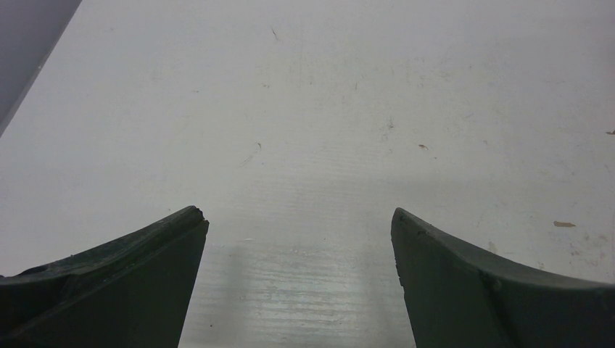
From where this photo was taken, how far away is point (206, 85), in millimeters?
Close to 249 millimeters.
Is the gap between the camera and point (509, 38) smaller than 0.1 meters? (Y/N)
N
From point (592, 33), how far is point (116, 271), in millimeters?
Best guess: 389 millimeters.
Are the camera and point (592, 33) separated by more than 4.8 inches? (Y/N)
Y
